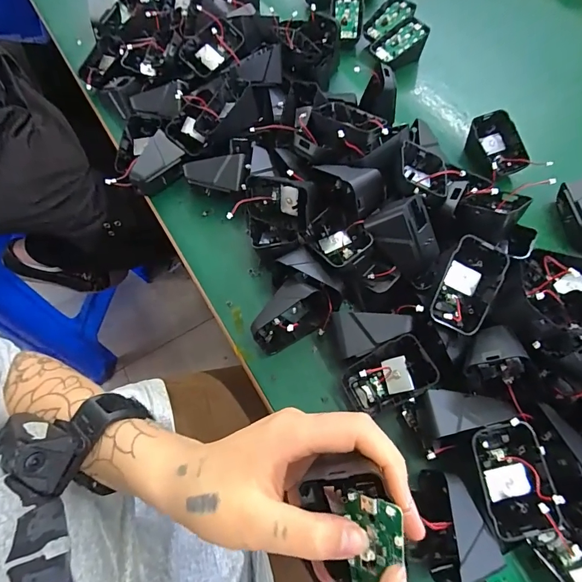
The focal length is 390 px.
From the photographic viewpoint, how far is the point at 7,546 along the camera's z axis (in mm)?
184

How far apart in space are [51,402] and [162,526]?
12.5 centimetres

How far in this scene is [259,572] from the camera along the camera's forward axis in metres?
0.347

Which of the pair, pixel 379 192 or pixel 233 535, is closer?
pixel 233 535

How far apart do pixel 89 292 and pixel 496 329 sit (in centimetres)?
95.5

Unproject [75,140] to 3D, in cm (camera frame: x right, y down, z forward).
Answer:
(-34.7, -24.2, 62.9)

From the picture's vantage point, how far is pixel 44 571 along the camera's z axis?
0.193 metres

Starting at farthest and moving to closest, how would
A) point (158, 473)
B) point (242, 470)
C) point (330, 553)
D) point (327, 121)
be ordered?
point (327, 121) > point (158, 473) > point (242, 470) > point (330, 553)

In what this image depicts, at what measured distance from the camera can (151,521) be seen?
0.985 feet

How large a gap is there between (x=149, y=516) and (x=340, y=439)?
0.198 meters

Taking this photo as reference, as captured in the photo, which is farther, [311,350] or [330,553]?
[311,350]

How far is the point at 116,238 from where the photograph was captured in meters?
0.700

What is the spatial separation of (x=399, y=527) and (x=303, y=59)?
46.1cm

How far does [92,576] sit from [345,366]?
0.227 metres

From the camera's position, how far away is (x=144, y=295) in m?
1.221

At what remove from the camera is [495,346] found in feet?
0.915

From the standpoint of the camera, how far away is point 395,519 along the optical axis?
18.6 centimetres

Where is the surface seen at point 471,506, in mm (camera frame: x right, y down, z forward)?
(120, 143, 259)

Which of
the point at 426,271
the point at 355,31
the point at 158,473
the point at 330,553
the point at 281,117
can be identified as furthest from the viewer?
the point at 355,31

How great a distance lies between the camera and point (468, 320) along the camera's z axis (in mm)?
300

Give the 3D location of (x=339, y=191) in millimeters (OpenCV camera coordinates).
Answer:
(48, -98, 382)

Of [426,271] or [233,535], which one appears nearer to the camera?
[233,535]

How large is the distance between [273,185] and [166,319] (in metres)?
0.908
